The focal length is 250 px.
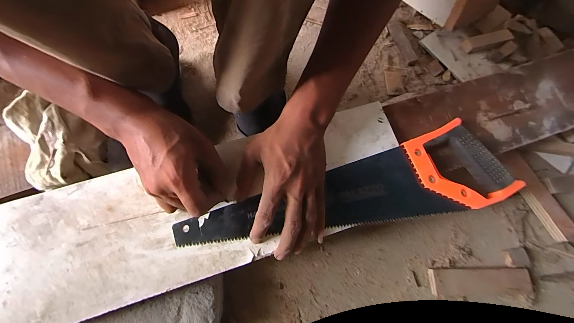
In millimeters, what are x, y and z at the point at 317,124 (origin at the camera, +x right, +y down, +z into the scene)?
(35, -42, 289)

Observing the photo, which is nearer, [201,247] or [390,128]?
[201,247]

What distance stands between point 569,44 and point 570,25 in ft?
0.113

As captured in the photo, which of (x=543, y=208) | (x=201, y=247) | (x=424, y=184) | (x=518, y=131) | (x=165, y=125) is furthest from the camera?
(x=543, y=208)

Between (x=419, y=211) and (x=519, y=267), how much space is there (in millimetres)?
224

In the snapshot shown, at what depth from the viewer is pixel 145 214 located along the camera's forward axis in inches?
11.57

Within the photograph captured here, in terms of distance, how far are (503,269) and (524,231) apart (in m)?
0.084

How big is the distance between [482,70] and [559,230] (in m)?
0.313

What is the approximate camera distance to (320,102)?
280 millimetres

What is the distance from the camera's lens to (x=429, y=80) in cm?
49.6

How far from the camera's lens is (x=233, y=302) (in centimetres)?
36.3

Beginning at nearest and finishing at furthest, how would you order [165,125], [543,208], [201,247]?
[165,125]
[201,247]
[543,208]

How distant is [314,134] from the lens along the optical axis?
0.289 metres

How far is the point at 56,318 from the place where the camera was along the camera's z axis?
0.857 feet

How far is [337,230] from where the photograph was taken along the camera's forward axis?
12.01 inches

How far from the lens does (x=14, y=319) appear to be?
0.257 m

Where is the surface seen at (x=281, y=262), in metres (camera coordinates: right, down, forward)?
(-0.008, 0.154, 0.381)

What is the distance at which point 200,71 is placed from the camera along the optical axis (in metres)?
0.482

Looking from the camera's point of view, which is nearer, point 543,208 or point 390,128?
point 390,128

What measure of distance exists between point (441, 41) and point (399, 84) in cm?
15.3

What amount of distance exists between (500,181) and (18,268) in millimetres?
579

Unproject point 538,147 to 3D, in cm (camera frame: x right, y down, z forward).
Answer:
(44.1, -2.4, 44.1)

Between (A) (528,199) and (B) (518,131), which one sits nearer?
(B) (518,131)
